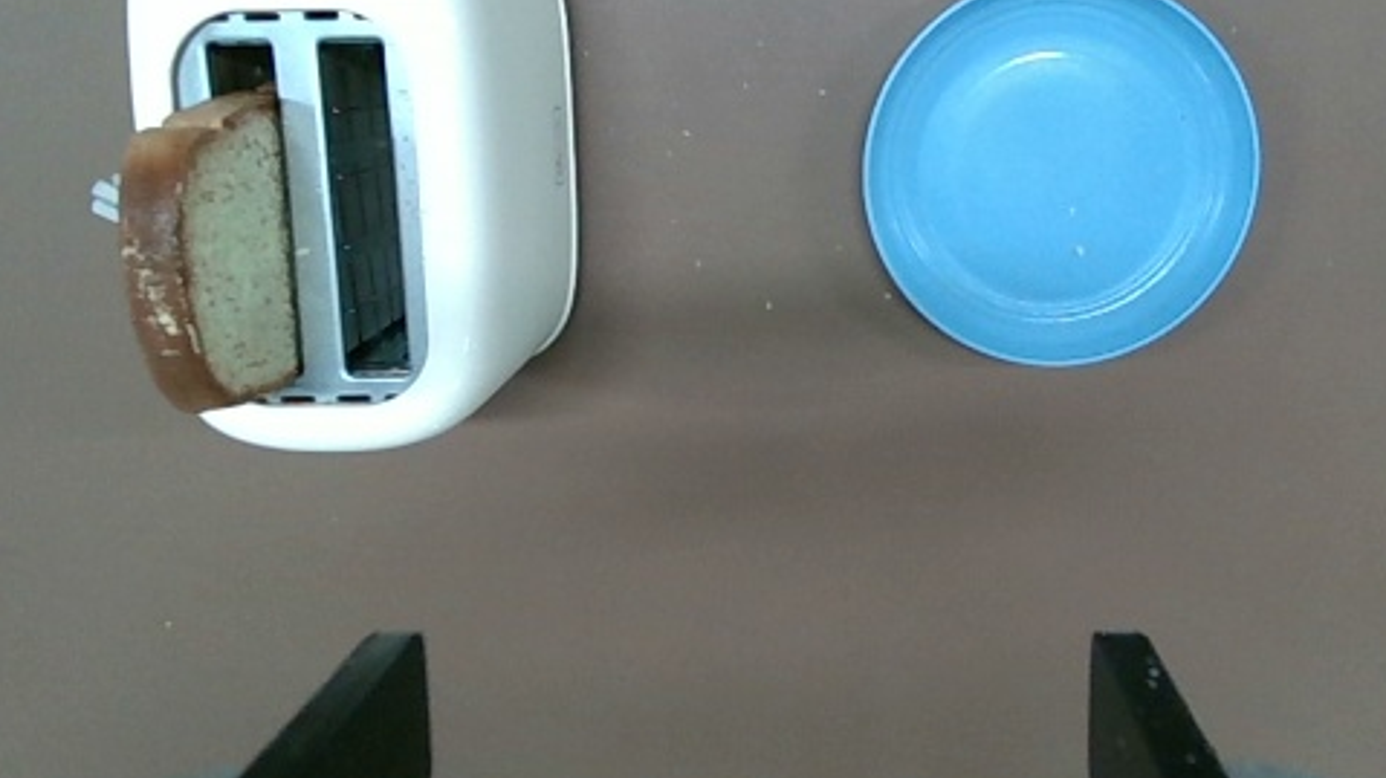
From one end to the other, the slice at (209,284) is roughly 10.2 centimeters.
The segment joining the slice at (209,284) and the blue plate at (1066,148) has a length of 38.9 centimeters.
As far as I can tell, the slice at (209,284) is 37.0 centimeters from the camera.
